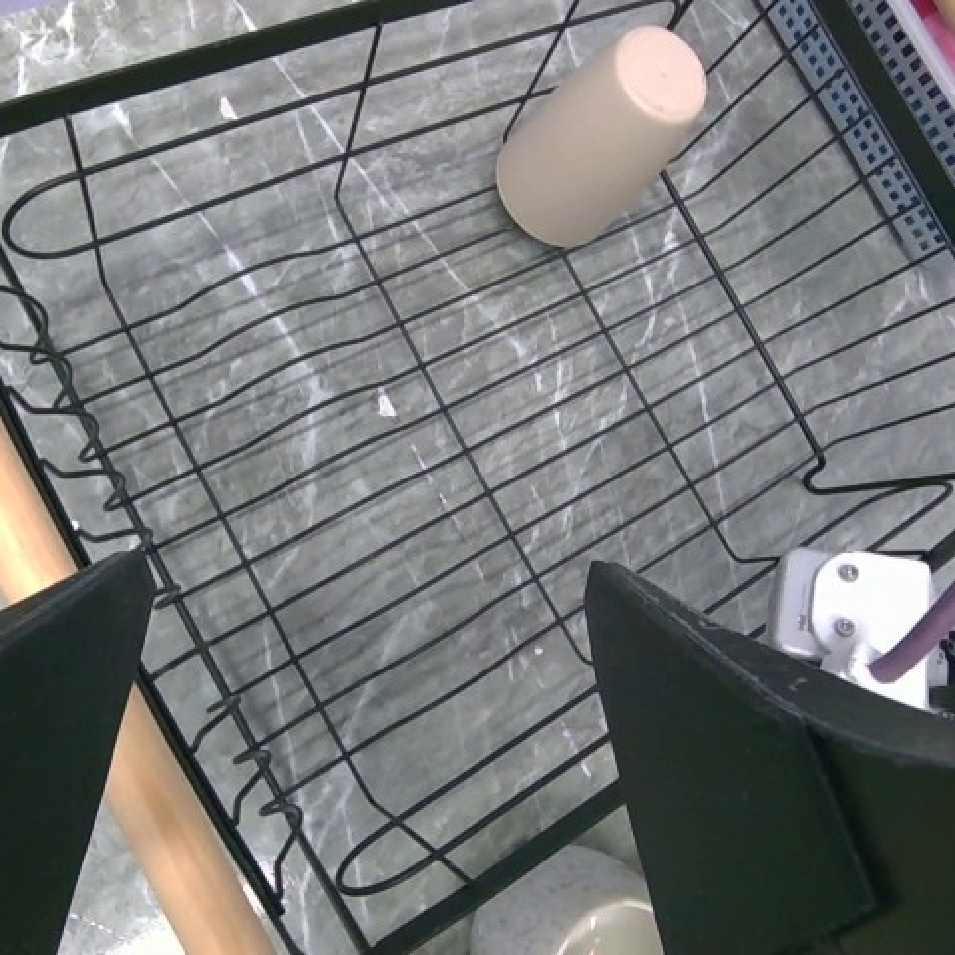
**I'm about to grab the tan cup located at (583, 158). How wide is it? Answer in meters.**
0.067 meters.

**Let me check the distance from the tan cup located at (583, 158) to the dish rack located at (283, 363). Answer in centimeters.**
19.0 centimeters.

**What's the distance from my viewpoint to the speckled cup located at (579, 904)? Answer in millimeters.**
335 millimeters.

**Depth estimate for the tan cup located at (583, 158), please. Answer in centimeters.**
39.5 centimeters.

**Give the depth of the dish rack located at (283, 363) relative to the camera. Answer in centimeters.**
42.9 centimeters.

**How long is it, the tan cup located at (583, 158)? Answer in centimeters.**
12.5 centimeters.

